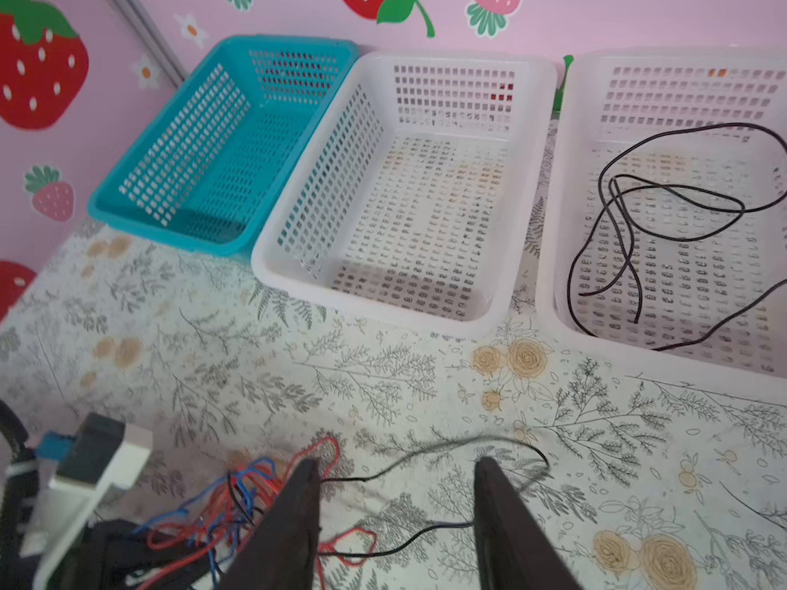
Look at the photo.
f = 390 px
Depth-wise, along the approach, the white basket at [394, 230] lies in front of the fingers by 409 mm.
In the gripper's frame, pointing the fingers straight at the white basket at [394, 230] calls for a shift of 1 mm to the right and 108 mm down.
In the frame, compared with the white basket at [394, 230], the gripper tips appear lower.
